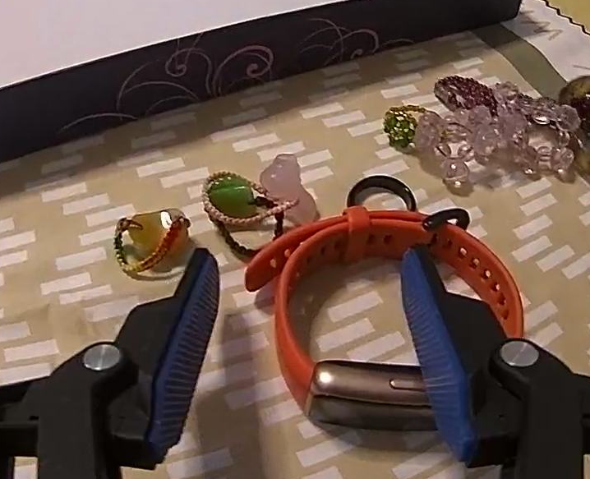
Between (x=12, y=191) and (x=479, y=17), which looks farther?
(x=479, y=17)

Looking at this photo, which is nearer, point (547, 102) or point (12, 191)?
point (12, 191)

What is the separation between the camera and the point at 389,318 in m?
0.142

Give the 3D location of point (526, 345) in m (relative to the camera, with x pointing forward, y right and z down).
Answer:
(0.078, 0.038, 0.019)

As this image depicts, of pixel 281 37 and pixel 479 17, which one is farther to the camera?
pixel 479 17

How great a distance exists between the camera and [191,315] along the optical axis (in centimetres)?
10.1

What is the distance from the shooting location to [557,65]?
0.211m

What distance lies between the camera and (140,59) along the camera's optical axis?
15.4cm

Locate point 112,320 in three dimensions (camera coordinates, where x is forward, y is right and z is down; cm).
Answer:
(13.5, -5.1, 2.4)

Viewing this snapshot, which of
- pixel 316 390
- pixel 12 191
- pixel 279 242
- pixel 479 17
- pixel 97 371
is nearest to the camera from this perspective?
pixel 97 371

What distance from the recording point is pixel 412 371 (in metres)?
0.110

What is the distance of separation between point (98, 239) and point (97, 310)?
2.5 cm

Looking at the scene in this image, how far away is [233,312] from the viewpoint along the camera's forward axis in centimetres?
14.0

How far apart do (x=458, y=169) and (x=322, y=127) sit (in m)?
0.052

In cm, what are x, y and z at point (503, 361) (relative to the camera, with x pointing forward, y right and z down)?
(7.6, 3.3, 2.1)

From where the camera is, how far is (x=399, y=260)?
0.498 feet

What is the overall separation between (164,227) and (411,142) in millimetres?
92

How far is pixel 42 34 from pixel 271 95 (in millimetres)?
117

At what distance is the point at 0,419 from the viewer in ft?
0.230

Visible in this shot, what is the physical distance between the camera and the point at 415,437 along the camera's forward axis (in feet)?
0.403

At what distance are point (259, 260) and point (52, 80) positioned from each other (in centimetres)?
8.9

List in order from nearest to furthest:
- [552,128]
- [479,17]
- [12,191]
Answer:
[12,191] < [552,128] < [479,17]

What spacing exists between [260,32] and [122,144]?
64 mm
